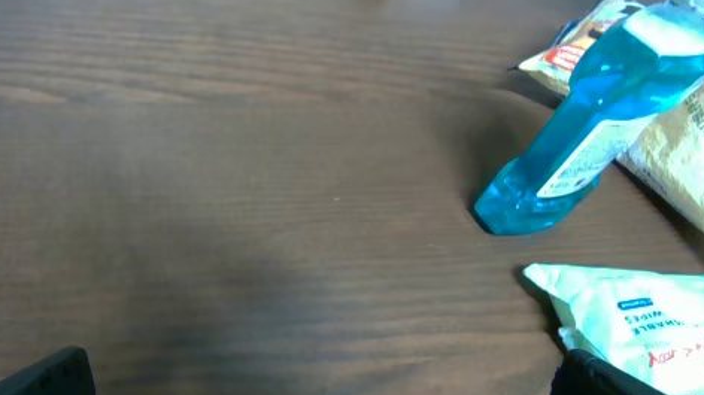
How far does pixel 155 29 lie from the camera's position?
0.326m

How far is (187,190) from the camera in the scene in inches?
9.96

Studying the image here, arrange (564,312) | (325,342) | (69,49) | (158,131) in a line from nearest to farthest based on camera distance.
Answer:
(325,342), (564,312), (158,131), (69,49)

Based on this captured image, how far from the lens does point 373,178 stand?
0.953 feet

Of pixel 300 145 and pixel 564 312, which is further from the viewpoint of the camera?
pixel 300 145

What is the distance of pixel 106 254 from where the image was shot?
0.220 m

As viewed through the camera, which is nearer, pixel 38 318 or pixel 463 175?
pixel 38 318

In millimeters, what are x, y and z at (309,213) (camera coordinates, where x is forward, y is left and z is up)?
(263, 24, -9)

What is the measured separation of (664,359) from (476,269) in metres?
0.091

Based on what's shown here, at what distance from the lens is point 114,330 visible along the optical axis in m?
0.201

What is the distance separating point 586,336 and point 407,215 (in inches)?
4.19

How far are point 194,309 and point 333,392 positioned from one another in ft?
0.237

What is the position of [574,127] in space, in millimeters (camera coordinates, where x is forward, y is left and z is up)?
(229, -102, 32)

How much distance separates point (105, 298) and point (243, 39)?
20.8 centimetres

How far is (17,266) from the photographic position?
20.6cm

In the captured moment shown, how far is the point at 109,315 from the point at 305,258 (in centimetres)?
9.4

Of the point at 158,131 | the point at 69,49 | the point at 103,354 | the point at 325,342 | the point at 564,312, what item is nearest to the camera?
the point at 103,354

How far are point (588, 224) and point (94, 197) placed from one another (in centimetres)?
28.7

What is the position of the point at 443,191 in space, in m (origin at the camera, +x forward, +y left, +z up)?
(0.297, -0.055, 0.003)

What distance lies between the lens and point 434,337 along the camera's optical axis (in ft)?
0.777

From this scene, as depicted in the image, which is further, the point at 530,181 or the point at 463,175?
the point at 463,175

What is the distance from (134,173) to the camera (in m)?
0.251

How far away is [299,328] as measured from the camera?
0.731 ft
